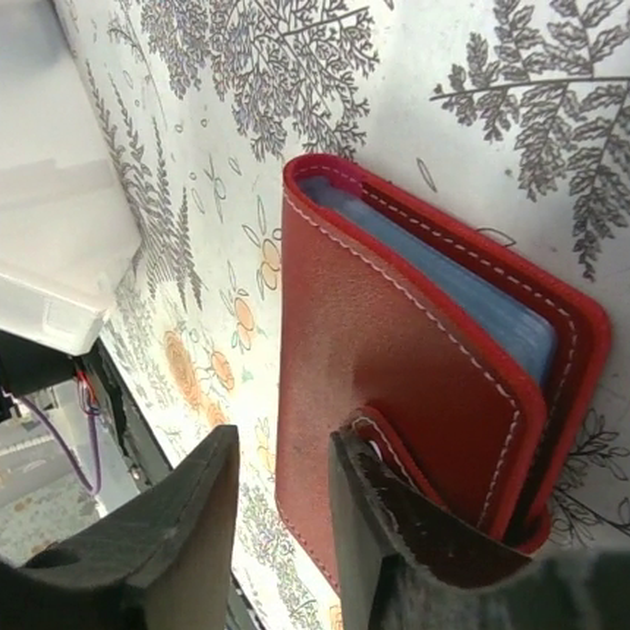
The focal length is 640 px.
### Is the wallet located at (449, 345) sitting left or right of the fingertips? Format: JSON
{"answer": "right"}

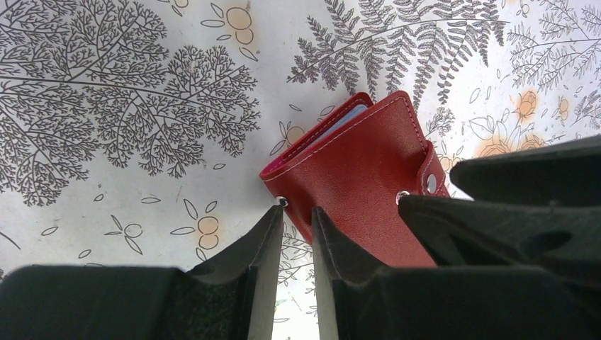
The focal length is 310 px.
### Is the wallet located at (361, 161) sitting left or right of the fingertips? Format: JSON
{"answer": "right"}

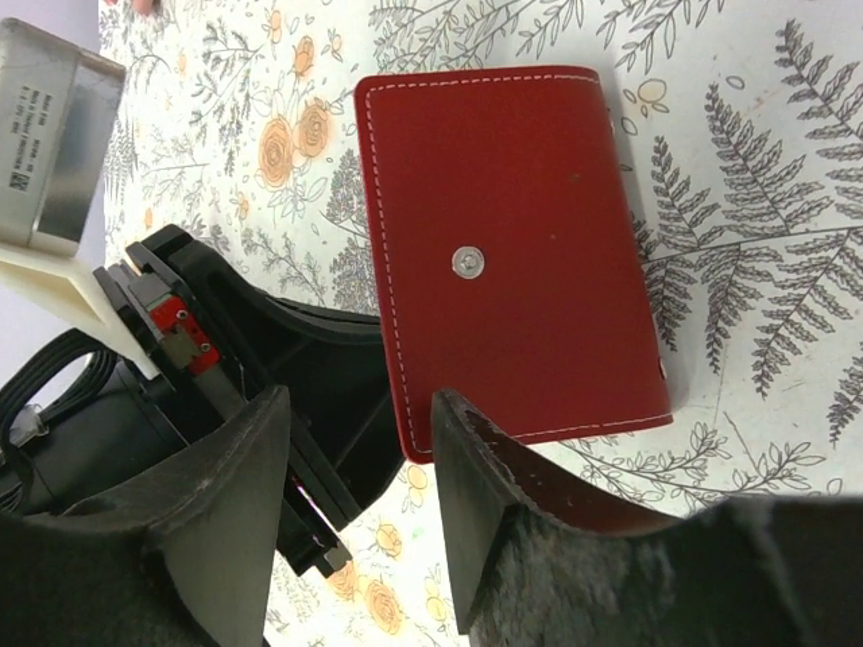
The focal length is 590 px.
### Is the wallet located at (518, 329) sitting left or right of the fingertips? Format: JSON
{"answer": "right"}

